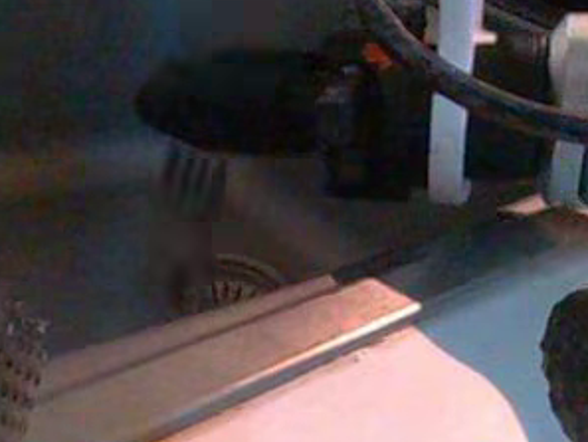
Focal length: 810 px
Estimate the true distance between the point at [200, 278] and the fork at pixel [191, 177]. approximately 3.9 inches
Which is closer: the point at [200, 278], the point at [484, 395]? the point at [484, 395]
Quick check: how far is the point at [484, 395] from the point at [299, 421]? approximately 1.9 inches
Does the point at [394, 320] fall at a range of less than 4 inches from the camera? no
